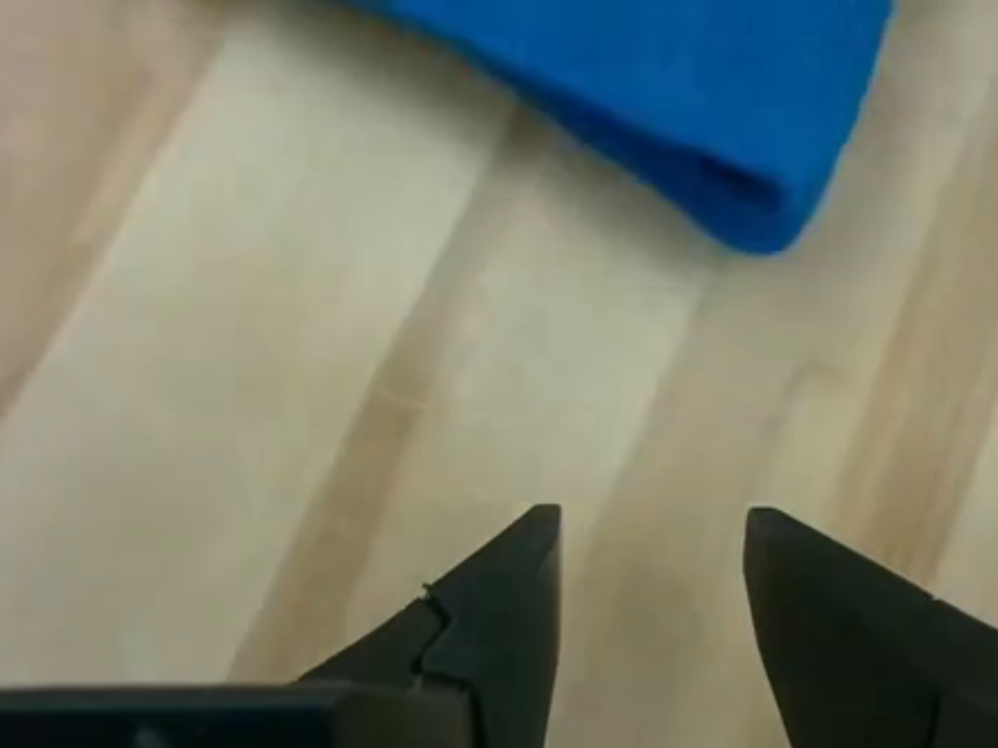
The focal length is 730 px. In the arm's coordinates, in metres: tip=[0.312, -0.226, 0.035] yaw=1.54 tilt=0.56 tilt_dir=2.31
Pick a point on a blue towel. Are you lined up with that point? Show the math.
Blue towel: at (710, 88)
Spot straight below the gripper: (590, 518)
Error right in the picture ≈ 0.018 m
Error up in the picture ≈ 0.078 m
Picture right, in the arm's axes = (cos(yaw), sin(yaw)) = (cos(1.54), sin(1.54)) = (0.031, 1.000)
Picture up, in the arm's axes = (-sin(yaw), cos(yaw)) = (-1.000, 0.031)
Move = error right × picture right + error up × picture up = 0.018 × (0.031, 1.000) + 0.078 × (-1.000, 0.031) = (-0.077, 0.020) m
New position = tip + move = (0.312, -0.226) + (-0.077, 0.020) = (0.235, -0.206) m
Length of the move = √((-0.077)² + 0.020²) = 0.080 m
Lined up (within 0.02 m)? 0.080 ≥ 0.02, so no
